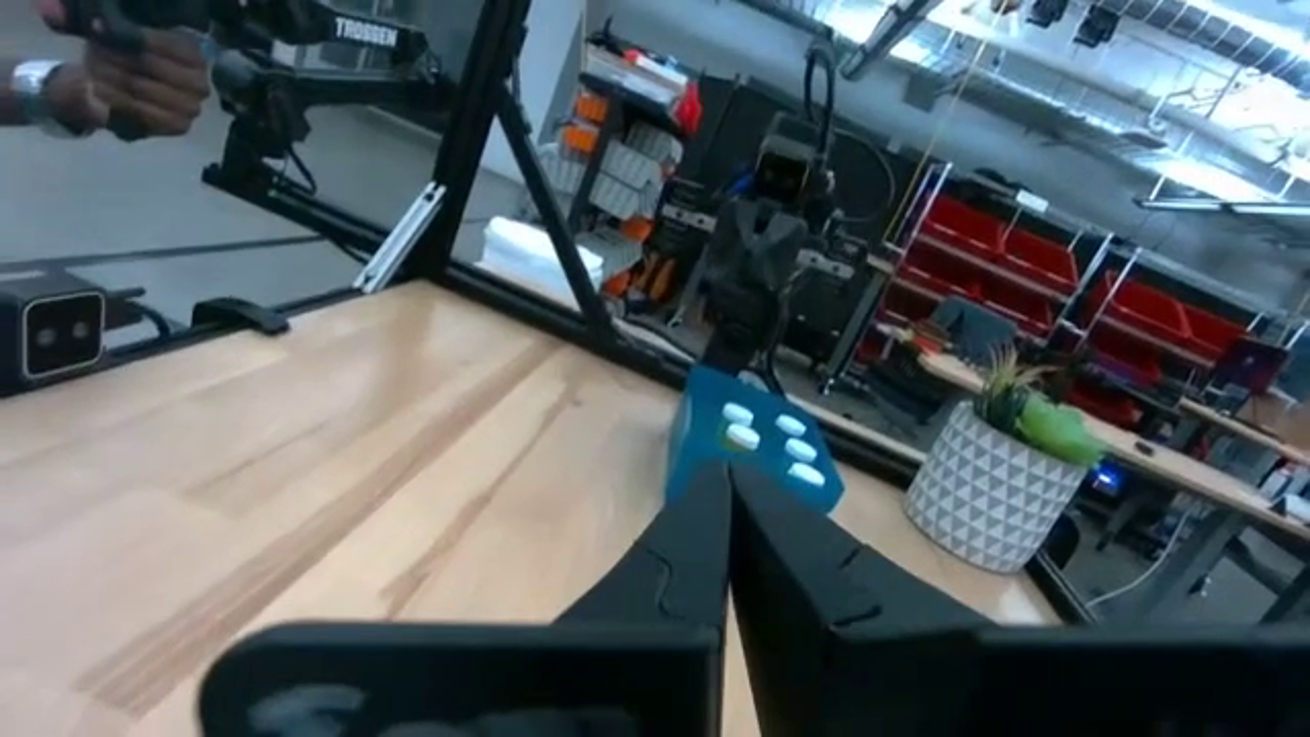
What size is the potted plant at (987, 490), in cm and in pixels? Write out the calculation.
Physical size ≈ 17.0 cm
Opposite edges: (948, 550), (1048, 400)
Size in the image = √((1048 - 948)² + (550 - 400)²) = 180 px
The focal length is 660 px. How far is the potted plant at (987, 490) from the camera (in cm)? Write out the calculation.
Depth = focal length · physical size / size in the image = 660 · 17.0 / 180 = 62.3 cm
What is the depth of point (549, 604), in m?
0.352
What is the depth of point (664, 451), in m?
0.592
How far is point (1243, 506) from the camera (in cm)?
233.6
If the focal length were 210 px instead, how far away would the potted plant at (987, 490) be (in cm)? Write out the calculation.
Depth = focal length · physical size / size in the image = 210 · 17.0 / 180 = 19.8 cm
